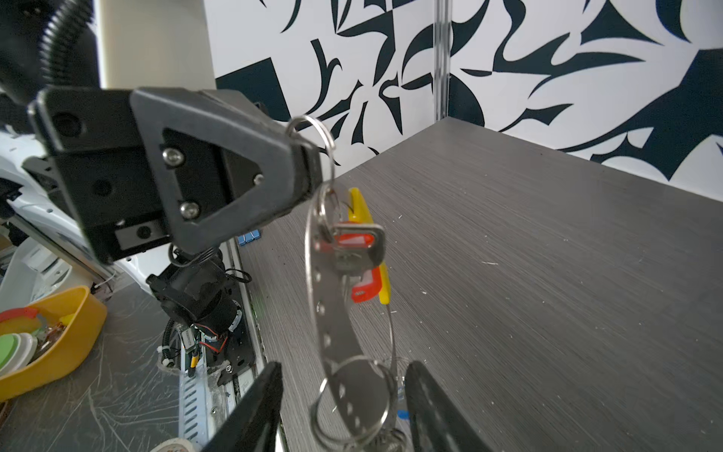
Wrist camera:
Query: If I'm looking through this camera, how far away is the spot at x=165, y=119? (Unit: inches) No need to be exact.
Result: 4 in.
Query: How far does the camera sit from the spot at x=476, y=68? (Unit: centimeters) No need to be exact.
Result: 68 cm.
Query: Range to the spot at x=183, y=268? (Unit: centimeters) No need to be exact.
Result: 35 cm.
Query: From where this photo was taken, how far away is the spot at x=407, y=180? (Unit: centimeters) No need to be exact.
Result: 62 cm.
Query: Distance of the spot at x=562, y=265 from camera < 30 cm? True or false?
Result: False.
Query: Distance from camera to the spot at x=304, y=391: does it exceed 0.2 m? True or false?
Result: True.
